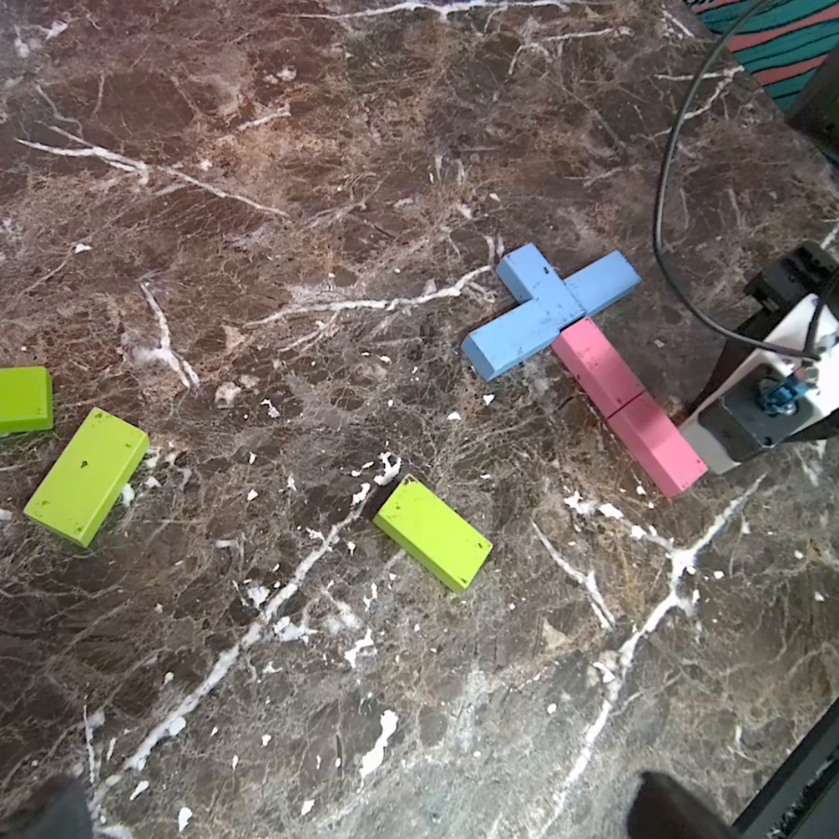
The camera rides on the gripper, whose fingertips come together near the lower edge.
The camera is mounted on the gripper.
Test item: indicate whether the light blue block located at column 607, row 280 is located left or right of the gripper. right
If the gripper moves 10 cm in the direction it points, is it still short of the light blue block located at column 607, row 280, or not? yes
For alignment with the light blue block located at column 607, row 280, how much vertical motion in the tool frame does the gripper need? up by 3.1 cm
